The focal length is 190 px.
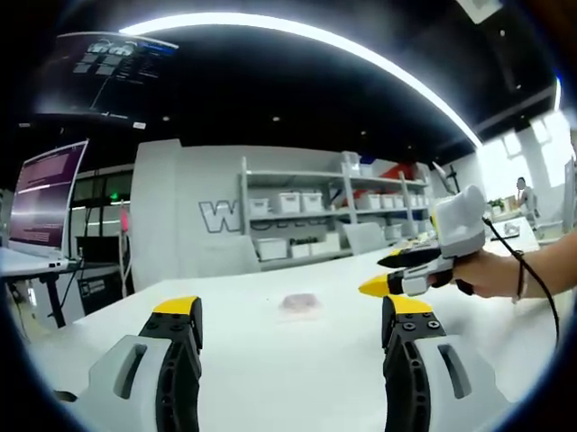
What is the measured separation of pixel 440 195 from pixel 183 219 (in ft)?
19.696

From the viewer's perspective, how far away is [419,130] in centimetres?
314.6

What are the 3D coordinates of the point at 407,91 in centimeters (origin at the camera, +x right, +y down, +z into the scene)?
(182.5, -197.2, 213.1)

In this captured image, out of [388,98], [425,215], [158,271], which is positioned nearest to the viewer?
[158,271]

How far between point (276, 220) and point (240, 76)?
2.186m

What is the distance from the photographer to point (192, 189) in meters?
2.596

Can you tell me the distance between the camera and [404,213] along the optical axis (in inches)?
142.69

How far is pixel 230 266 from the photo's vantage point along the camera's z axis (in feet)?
4.180

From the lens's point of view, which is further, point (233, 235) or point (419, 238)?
point (233, 235)

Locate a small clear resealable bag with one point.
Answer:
(298, 304)

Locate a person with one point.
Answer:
(521, 193)

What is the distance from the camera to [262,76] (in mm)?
1884

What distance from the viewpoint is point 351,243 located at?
54.09 inches

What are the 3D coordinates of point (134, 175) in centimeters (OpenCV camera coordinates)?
(-234.7, -61.1, 208.7)

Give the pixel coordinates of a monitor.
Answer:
(45,193)

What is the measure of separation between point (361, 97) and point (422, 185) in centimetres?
274.7

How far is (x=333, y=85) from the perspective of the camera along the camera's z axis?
7.032 ft

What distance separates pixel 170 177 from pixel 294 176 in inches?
72.25

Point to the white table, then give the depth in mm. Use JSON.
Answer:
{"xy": [270, 360], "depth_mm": 190}

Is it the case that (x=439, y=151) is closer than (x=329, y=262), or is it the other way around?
(x=329, y=262)

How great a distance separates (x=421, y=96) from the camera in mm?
2195
